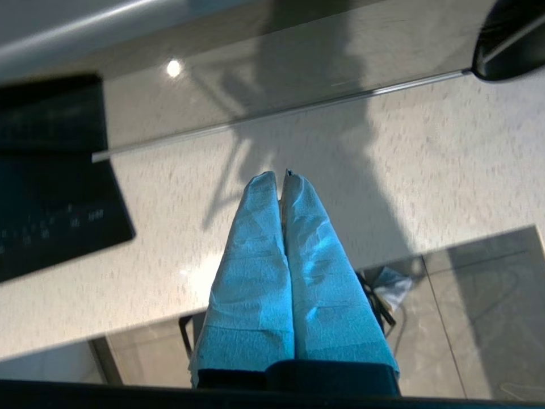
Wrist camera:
the depth at the spot at pixel <144, 193>? Measure in cm.
The spot at pixel <144, 193> is at a depth of 39.1 centimetres.
Estimate the real-world distance between the spot at pixel <529, 90> and the spot at pixel <144, 193>. Measure in cm.
In the real scene, the spot at pixel <529, 90> and the spot at pixel <144, 193> are separated by 37.2 centimetres, point to point.
please estimate depth for the spot at pixel <504, 170>
Measure in cm.
The camera sees the spot at pixel <504, 170> at a depth of 34.1 centimetres.
So how far away from us is the spot at pixel <434, 273> in this picture? Measure in cm.
The camera's distance to the spot at pixel <434, 273> comes out to 115.8 centimetres.
